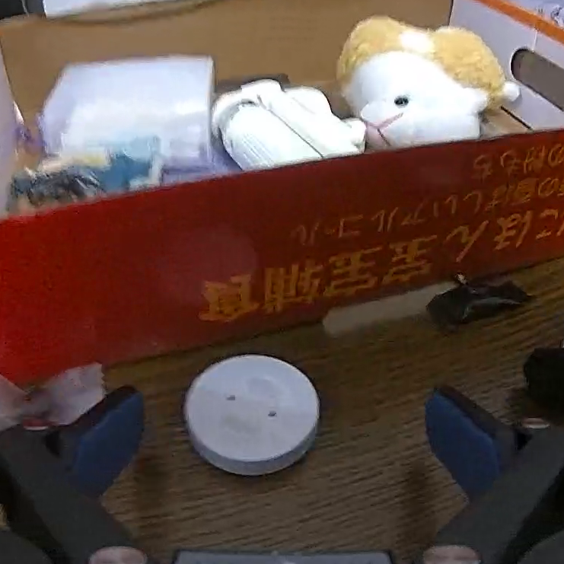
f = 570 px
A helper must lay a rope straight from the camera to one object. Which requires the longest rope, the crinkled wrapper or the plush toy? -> the plush toy
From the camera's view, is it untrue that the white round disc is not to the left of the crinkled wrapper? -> no
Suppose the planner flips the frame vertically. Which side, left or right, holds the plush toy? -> right
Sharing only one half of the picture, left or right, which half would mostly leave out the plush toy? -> left
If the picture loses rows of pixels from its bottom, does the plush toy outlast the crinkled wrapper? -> yes
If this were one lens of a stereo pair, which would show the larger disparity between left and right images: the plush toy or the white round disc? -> the white round disc
